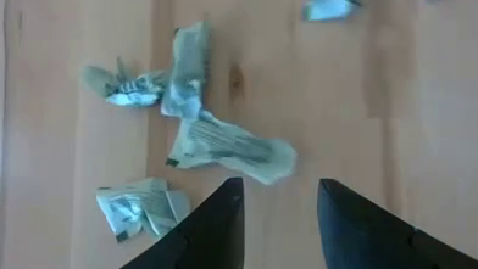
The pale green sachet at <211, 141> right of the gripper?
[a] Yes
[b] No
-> [b] No
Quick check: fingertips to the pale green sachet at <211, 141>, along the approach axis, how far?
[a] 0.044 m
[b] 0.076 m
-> [b] 0.076 m
